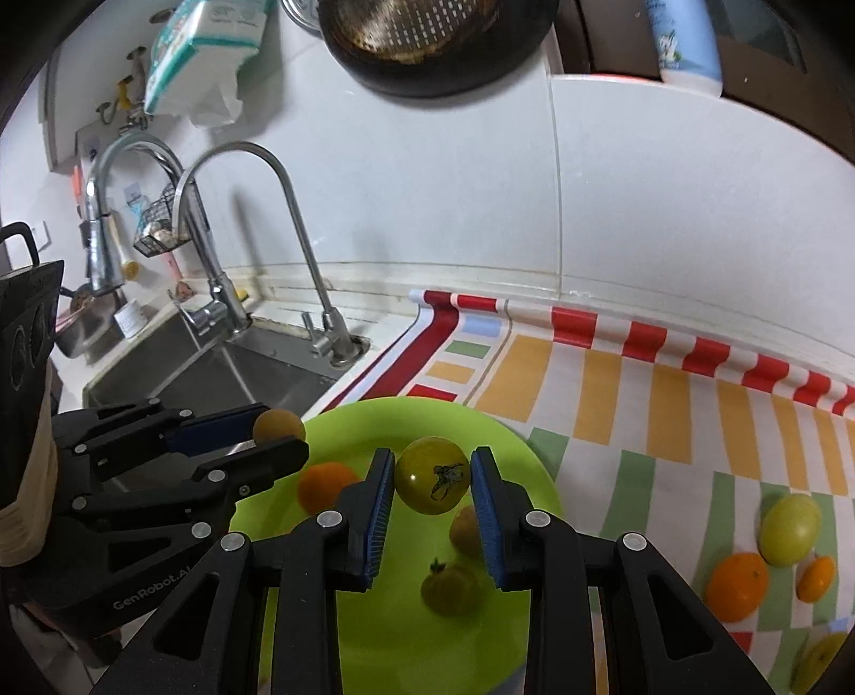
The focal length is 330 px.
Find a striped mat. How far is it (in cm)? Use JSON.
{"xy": [641, 385], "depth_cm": 24.1}
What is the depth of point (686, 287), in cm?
22.0
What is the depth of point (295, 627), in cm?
4.2
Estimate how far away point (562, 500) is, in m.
0.18
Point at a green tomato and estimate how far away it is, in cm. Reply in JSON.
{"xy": [432, 483], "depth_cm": 11.0}
